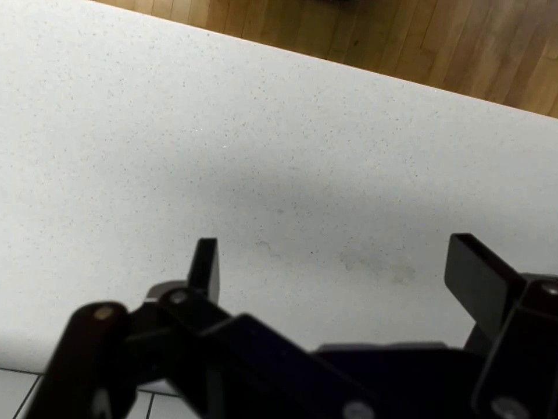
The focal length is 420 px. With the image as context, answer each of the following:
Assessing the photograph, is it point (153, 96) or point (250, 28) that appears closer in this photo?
point (153, 96)

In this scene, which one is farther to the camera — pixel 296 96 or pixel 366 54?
pixel 366 54

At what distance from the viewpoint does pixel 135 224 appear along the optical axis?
25.70 inches

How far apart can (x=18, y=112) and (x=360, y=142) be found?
494 mm

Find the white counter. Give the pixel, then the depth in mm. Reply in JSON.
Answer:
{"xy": [109, 145], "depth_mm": 605}

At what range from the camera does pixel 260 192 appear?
652 mm

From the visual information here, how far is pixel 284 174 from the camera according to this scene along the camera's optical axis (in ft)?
2.12

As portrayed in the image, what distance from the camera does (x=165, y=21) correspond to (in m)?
0.56

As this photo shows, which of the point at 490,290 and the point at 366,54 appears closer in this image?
the point at 490,290

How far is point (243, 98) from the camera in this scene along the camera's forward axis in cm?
60.0

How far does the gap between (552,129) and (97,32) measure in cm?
66.9

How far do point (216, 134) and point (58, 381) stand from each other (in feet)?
1.82

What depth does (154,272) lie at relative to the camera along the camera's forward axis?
2.245ft

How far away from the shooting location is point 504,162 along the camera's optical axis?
2.204ft

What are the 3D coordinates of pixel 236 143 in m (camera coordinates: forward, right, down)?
(0.622, -0.063, -0.097)

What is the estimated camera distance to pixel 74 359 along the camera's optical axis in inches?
3.43

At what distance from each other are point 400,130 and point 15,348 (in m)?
0.73

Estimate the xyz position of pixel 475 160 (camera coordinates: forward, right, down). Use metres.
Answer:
(0.666, 0.298, -0.075)
